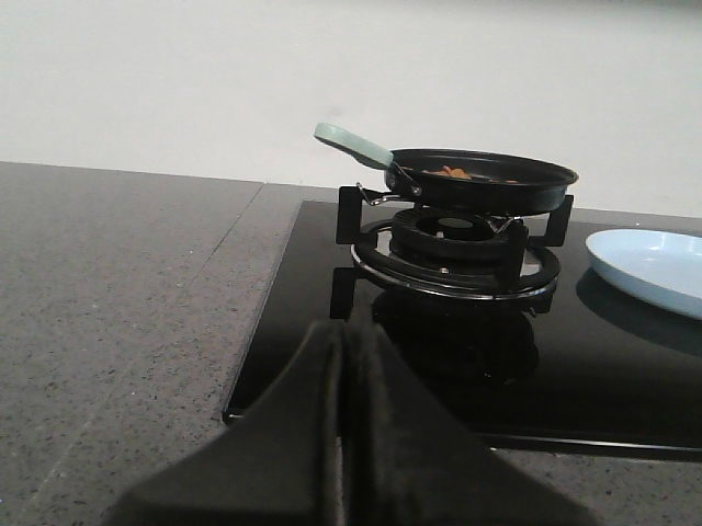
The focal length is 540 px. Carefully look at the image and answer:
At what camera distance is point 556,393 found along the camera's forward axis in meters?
0.293

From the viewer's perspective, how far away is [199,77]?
27.29 inches

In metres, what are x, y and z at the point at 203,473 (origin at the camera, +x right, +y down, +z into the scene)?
(-0.017, 0.026, 0.061)

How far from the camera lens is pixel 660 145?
0.722 meters

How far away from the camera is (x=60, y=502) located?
0.204m

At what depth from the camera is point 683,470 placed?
247 mm

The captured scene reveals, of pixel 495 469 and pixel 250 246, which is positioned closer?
pixel 495 469

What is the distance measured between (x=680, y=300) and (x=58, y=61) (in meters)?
0.726

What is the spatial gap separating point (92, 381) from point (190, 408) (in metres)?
0.057

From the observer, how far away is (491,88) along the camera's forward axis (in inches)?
27.43

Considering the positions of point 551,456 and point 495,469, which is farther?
point 551,456

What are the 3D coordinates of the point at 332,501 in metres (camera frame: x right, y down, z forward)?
(-0.002, 0.032, 0.066)

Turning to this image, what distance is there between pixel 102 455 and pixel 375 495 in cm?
20.3

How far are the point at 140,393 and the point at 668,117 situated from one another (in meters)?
0.720

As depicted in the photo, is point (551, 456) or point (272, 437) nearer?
point (272, 437)

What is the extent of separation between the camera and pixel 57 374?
28.2 centimetres

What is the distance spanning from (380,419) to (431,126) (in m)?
0.665

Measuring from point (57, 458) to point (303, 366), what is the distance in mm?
183

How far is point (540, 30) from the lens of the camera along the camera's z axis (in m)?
0.673

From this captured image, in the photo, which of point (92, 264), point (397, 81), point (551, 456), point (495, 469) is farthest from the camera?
point (397, 81)

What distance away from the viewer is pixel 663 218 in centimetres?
72.7

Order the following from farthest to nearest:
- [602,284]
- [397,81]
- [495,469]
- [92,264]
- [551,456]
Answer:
[397,81] > [602,284] > [92,264] > [551,456] > [495,469]

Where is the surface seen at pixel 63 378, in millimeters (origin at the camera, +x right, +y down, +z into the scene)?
(-148, 72, 279)
